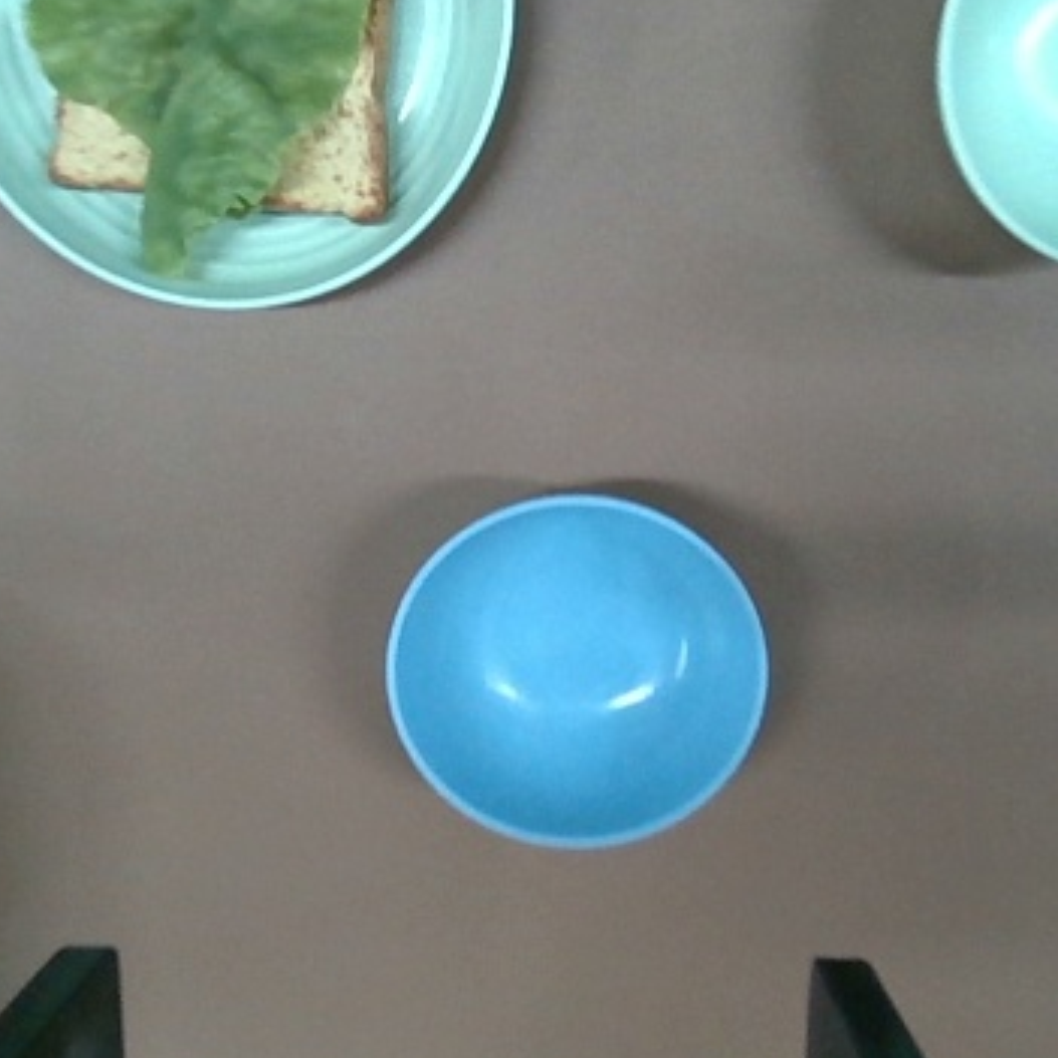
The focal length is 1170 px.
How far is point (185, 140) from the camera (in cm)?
37.5
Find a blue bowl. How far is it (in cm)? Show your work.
Location: (574, 673)
Edge pixels: (387, 670), (767, 670)
Apparent size = 767 − 387 = 380 px
Actual size ≈ 13.6 cm
Depth = focal length × actual size ÷ apparent size = 1170 × 13.6 ÷ 380 = 41.9 cm
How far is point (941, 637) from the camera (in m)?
0.463
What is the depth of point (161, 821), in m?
0.504
